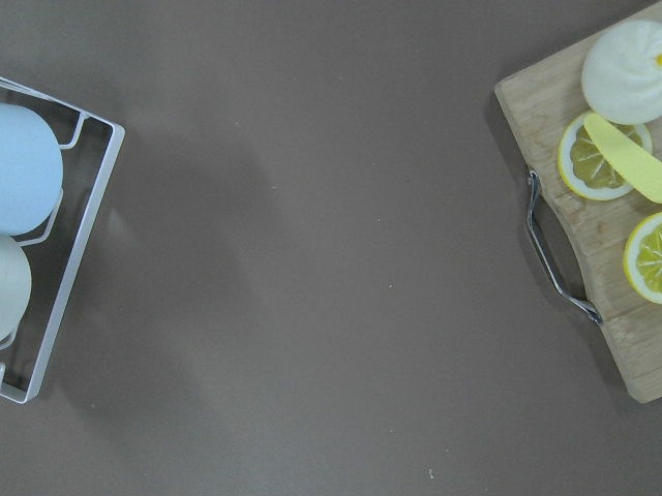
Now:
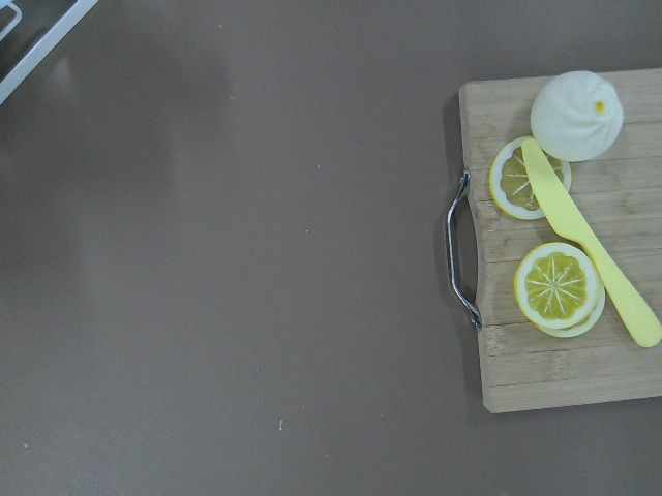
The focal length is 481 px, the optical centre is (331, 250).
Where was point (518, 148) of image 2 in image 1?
[581, 128]
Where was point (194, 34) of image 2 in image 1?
[217, 139]
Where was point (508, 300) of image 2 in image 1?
[621, 287]
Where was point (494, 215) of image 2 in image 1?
[578, 205]
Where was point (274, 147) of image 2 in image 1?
[329, 216]
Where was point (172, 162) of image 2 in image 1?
[241, 266]
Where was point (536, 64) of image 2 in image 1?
[568, 28]
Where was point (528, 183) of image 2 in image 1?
[603, 160]
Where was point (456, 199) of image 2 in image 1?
[531, 203]
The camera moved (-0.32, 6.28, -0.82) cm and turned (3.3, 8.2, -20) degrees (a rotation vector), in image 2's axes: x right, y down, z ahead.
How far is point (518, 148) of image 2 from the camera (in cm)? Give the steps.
Match in image 1: (581, 128)
Lens distortion: small
Corrected for the turn = (581, 128) rotated by (-3.3, -8.2, 20) degrees = (518, 238)
Shift in y = 238 − 148 = 90 px
Pixels from centre = 238 − 250 = -12 px
Depth = (focal length × move down − pixels from centre × move ahead) ÷ shift = (481 × 6.28 − (-12) × (-0.82)) ÷ 90 = (3020.68 − 9.84) ÷ 90 = 3010.84 ÷ 90 = 33.5 cm
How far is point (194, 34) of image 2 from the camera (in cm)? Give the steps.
Match in image 1: (217, 139)
Lens distortion: small
Corrected for the turn = (217, 139) rotated by (-3.3, -8.2, 20) degrees = (187, 119)
Shift in y = 119 − 34 = 85 px
Pixels from centre = 119 − 250 = -131 px
Depth = (focal length × move down − pixels from centre × move ahead) ÷ shift = (481 × 6.28 − (-131) × (-0.82)) ÷ 85 = (3020.68 − 107.42) ÷ 85 = 2913.26 ÷ 85 = 34.3 cm
